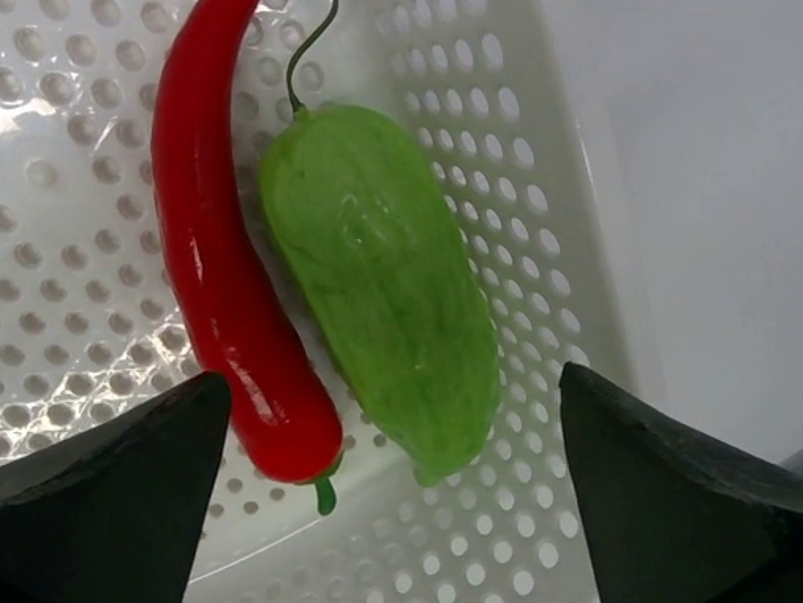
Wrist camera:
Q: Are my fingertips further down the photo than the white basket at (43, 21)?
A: Yes.
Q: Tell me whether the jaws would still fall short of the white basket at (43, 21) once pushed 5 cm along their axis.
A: Yes.
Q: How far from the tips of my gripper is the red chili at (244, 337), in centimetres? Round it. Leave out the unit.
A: 5
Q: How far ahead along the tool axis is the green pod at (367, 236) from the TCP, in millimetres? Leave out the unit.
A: 32
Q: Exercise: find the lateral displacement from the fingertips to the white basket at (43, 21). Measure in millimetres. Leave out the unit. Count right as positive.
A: -89
